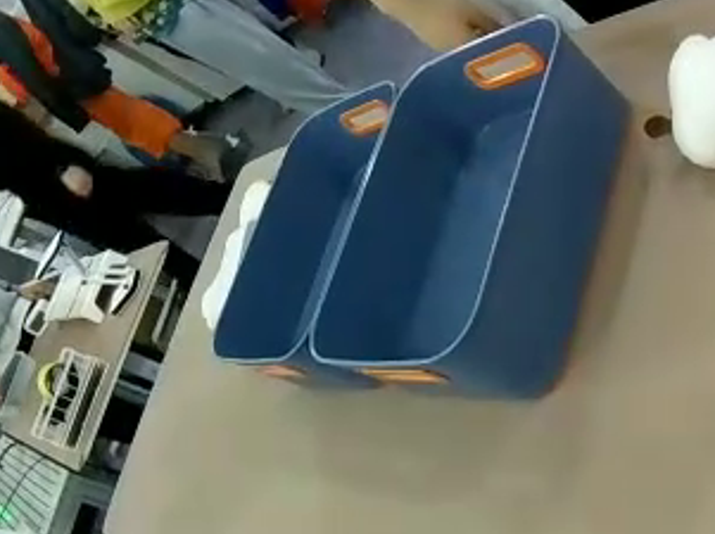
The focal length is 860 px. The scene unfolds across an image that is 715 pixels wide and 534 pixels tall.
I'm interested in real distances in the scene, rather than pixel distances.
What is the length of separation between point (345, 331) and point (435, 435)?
0.11 m

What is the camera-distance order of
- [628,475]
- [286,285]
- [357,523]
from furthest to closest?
[286,285] > [357,523] > [628,475]

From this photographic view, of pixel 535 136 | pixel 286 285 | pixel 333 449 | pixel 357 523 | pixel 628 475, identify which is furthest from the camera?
pixel 286 285

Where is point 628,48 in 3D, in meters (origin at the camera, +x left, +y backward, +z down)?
(-0.223, -0.673, -0.183)

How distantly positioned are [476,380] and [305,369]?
0.20 m

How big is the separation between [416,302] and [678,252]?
0.851 feet

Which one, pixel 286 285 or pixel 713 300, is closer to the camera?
pixel 713 300

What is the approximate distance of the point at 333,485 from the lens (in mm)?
737

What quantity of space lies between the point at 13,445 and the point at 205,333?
6.072ft

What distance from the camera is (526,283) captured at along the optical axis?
544 millimetres

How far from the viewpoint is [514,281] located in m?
0.54

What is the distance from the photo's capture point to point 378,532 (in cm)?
65.3

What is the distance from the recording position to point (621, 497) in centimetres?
48.4

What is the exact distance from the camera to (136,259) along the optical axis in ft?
7.01

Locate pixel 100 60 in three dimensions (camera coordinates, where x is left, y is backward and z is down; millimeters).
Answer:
(1241, -3972, -1017)

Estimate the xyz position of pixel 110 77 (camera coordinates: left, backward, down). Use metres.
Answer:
(1.233, -4.118, -0.964)

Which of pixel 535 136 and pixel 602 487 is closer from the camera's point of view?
pixel 602 487

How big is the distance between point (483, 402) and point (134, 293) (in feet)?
5.23

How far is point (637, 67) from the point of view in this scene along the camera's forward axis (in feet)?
2.13

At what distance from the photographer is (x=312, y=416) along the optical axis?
820 millimetres

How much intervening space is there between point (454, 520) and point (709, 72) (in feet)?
1.17

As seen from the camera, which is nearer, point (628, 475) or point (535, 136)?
point (628, 475)

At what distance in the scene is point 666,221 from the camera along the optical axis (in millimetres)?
557
